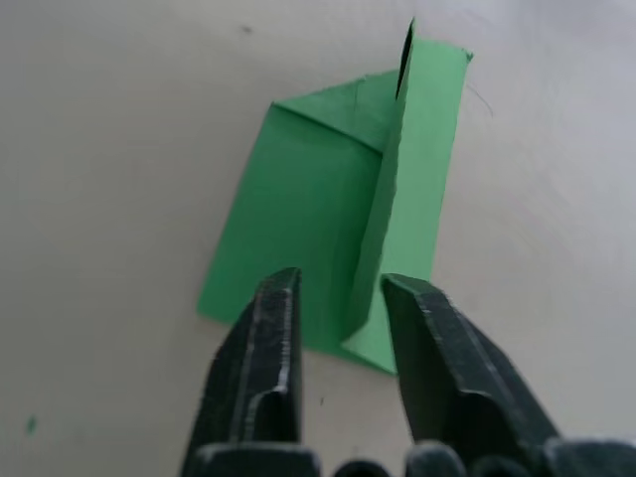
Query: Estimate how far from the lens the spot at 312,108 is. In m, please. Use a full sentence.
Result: The spot at 312,108 appears at a camera distance of 0.135 meters.
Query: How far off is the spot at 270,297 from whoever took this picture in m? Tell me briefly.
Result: The camera depth at the spot at 270,297 is 0.080 meters.
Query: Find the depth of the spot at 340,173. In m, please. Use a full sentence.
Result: The spot at 340,173 lies at roughly 0.132 meters from the camera.
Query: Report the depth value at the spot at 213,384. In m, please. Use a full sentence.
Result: The estimated depth of the spot at 213,384 from the camera is 0.061 meters.
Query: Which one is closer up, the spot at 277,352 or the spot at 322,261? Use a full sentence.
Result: Depth-wise, of the spot at 277,352 and the spot at 322,261, the nearer is the spot at 277,352.
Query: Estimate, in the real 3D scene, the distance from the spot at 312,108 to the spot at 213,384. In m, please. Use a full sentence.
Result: The distance from the spot at 312,108 to the spot at 213,384 is 0.101 meters.
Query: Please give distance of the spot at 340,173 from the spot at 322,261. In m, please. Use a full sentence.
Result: The 3D distance between the spot at 340,173 and the spot at 322,261 comes to 0.032 meters.
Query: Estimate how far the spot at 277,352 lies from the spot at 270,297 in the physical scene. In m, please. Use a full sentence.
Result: Going straight from the spot at 270,297 to the spot at 277,352 covers 0.017 meters.
